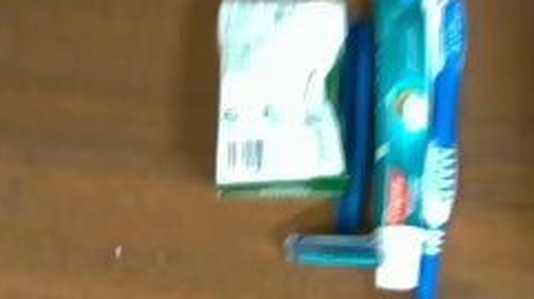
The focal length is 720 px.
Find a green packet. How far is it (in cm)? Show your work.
Position in the image: (280, 29)
Opposite edges: (220, 96), (337, 96)
Size in the image = 337 - 220 = 117 px
Actual size ~ 5.0 cm
Distance = focal length * actual size / size in the image = 720 * 5.0 / 117 = 30.8 cm
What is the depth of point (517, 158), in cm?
34.0
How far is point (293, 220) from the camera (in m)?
0.317
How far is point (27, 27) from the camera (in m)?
0.334
